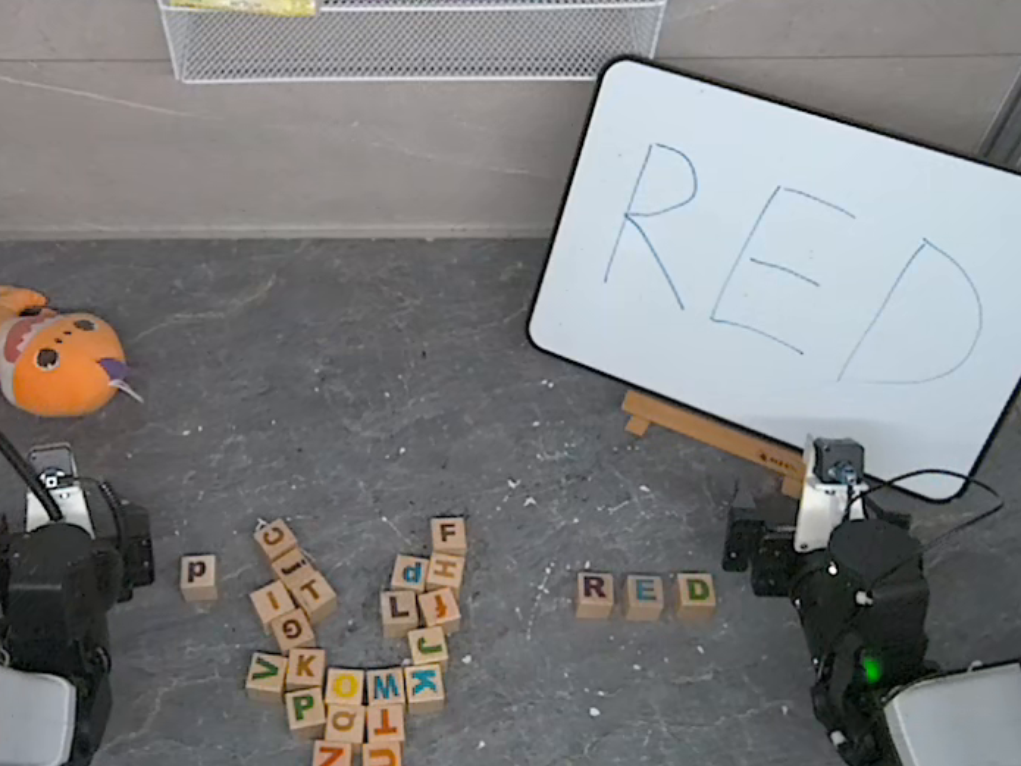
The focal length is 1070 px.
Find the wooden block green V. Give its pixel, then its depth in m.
(265, 672), 0.881 m
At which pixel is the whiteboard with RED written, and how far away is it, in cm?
(786, 271), 94.6 cm
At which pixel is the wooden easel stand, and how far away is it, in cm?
(642, 412), 103.5 cm
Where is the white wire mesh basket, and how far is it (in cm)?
(238, 5), 88.1 cm
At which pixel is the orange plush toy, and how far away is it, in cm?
(40, 358), 101.4 cm
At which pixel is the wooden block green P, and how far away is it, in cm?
(306, 709), 86.2 cm
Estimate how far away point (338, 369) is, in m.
1.11
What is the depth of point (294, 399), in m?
1.10
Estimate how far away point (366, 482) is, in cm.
103.1
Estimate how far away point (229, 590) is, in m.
0.96
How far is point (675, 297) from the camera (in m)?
0.99
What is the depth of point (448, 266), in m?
1.21
